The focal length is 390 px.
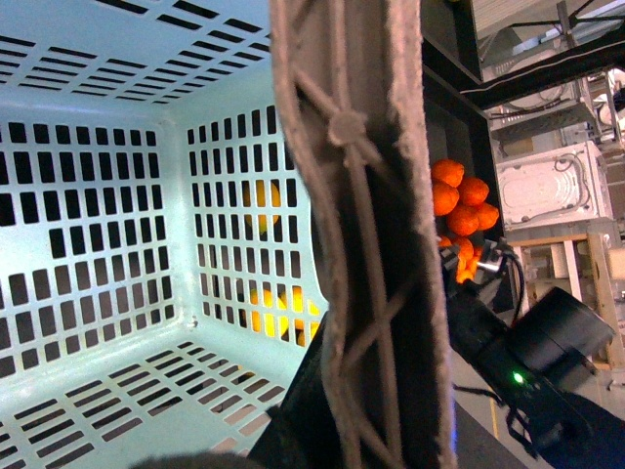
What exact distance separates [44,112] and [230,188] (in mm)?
137

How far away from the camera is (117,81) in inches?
9.85

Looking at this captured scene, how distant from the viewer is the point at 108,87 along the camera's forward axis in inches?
10.14

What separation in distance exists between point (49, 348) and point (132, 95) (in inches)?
7.63

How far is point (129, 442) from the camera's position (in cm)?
23.3

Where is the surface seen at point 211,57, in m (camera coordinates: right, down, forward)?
(-0.060, -0.110, 0.233)

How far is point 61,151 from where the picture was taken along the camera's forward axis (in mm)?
276

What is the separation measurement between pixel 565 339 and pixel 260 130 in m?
0.299

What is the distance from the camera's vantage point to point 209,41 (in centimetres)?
21.2

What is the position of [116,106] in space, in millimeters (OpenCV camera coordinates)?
(-149, -102, 295)

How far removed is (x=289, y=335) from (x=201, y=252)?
115 millimetres

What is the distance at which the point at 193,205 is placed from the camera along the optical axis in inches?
13.68

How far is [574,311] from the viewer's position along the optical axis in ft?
1.069

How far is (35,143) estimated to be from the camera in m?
0.263

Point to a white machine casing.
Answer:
(547, 186)
